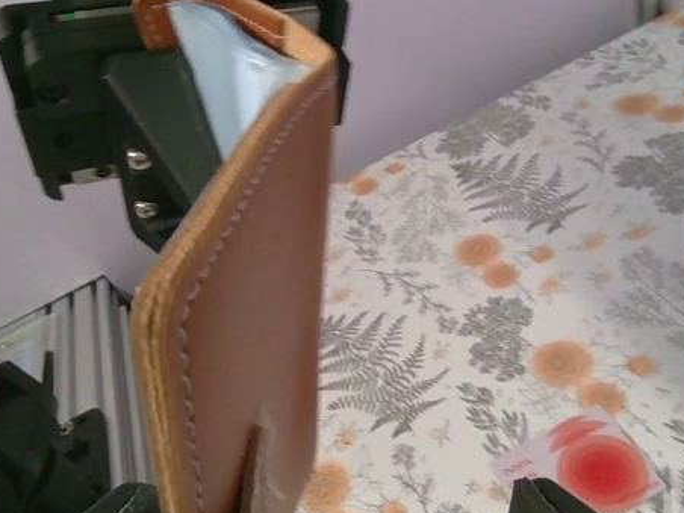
Query: Please tell me whether pixel x=118, y=97 or pixel x=478, y=326 is farther from the camera.
Result: Pixel x=478, y=326
Query: Give me the depth of pixel x=527, y=338.
Result: 0.500 meters
Query: Range to pixel x=439, y=501?
Result: 0.429 meters
Query: distance from camera to pixel x=259, y=35?
Result: 0.139 meters
Query: Find the depth of pixel x=574, y=192.
Result: 0.599 meters
Query: I'd like the distance from the camera to pixel x=472, y=395.
Result: 0.480 meters
